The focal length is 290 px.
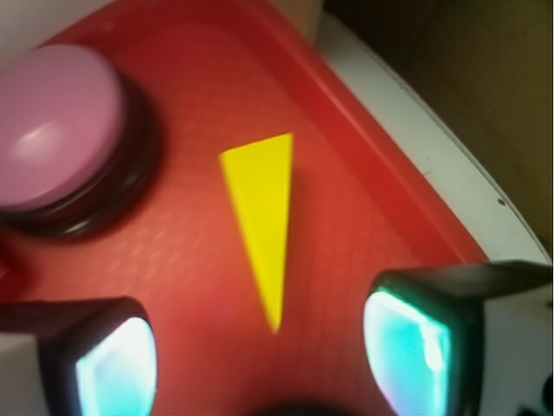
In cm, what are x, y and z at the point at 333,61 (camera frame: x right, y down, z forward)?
(3.7, -8.0, 14.8)

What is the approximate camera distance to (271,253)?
0.097 m

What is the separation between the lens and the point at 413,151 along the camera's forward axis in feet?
0.448

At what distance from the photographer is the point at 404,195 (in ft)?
0.382

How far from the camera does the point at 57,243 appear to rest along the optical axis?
119 mm

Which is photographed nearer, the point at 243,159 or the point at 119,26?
the point at 243,159

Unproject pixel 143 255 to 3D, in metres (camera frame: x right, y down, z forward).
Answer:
(-0.051, 0.018, 0.119)

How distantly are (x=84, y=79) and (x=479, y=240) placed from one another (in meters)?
0.186

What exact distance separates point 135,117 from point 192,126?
26 mm

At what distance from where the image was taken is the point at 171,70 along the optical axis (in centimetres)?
14.3

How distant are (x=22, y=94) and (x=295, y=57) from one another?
0.118 m

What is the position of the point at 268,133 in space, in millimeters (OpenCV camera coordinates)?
(3, -38, 136)

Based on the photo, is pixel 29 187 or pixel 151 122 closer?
pixel 29 187

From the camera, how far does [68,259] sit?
11.8 centimetres

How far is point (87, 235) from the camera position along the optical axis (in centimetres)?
12.0

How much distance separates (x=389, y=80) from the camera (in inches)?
5.78

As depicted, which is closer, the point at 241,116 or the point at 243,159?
the point at 243,159

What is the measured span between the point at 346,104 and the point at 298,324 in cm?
9.4

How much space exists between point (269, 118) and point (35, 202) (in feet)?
0.344

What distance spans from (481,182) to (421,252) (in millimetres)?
53

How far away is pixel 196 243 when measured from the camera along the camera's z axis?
122mm
